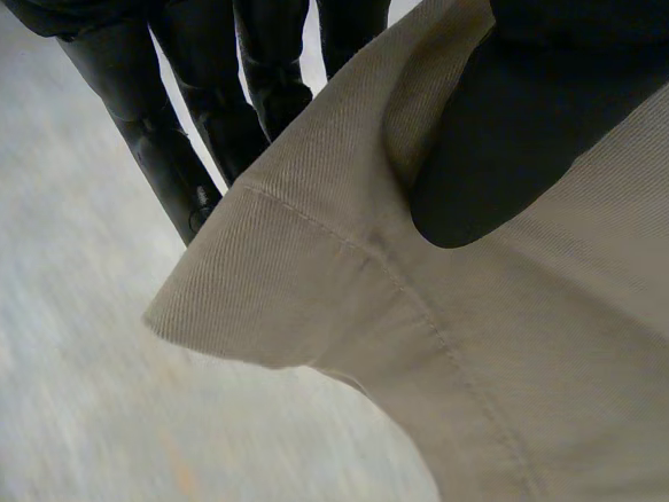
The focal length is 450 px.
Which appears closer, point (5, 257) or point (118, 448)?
point (118, 448)

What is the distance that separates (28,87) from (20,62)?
9.8 cm

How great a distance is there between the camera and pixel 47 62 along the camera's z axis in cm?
103.3

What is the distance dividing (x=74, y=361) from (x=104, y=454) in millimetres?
153

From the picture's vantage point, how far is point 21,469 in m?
0.598

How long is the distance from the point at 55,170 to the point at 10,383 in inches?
16.30

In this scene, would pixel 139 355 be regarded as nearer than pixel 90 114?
Yes

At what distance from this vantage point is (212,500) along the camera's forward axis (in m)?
0.573

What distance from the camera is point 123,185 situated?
33.10 inches

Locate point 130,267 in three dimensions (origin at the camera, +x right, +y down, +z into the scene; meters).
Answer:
(-0.340, 0.028, 0.749)

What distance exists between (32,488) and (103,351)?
0.194 m

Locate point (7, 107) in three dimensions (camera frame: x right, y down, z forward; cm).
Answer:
(-69.8, -30.8, 96.2)

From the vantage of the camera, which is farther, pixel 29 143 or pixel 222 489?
pixel 29 143

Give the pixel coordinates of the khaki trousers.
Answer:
[542,383]

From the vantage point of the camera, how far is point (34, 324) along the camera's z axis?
70.2cm

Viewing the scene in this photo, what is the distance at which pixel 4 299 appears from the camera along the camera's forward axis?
72.6 cm

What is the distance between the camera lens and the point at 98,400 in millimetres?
641

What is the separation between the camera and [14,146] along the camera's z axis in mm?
902
